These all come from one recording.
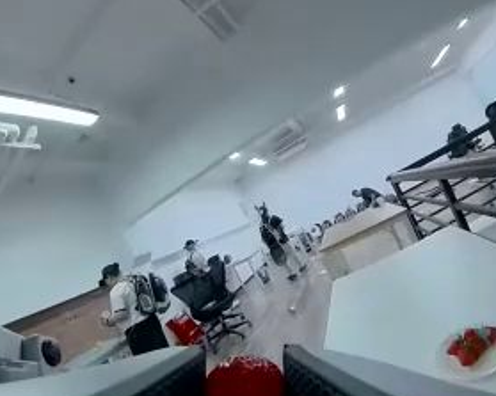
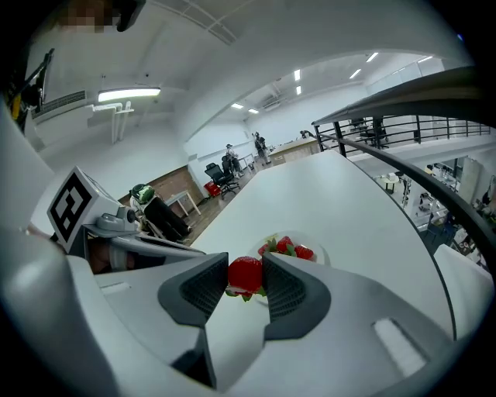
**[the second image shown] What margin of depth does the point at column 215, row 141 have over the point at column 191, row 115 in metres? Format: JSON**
{"estimate_m": 1.81}

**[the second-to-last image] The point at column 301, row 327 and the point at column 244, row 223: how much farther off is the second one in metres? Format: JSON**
{"estimate_m": 3.58}

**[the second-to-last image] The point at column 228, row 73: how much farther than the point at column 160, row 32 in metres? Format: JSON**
{"estimate_m": 0.55}

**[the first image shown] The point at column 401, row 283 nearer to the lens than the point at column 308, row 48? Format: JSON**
{"estimate": true}

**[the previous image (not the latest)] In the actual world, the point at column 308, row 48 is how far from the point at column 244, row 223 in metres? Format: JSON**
{"estimate_m": 4.27}

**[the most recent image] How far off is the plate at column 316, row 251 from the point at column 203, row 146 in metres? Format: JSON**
{"estimate_m": 4.69}

